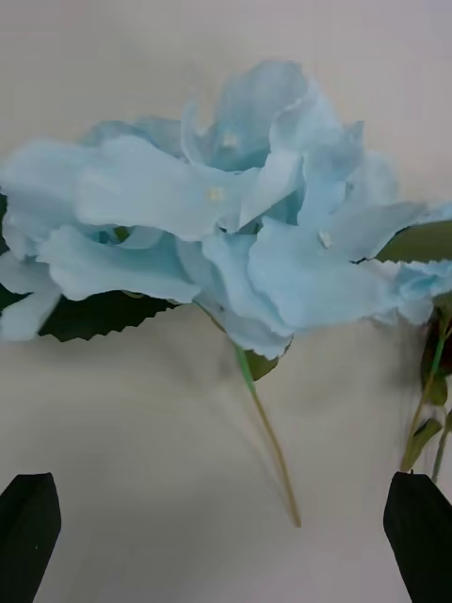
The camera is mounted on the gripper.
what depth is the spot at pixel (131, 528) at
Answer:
Estimated at 19.6 cm.
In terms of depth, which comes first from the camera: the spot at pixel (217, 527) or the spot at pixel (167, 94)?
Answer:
Closer: the spot at pixel (167, 94)
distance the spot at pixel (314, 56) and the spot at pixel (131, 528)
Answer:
My estimate is 31.2 cm.
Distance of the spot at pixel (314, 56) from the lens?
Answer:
Roughly 24.7 cm.
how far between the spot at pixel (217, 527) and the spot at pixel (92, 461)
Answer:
About 9.9 cm.
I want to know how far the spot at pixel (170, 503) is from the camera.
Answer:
Its depth is about 20.8 cm.
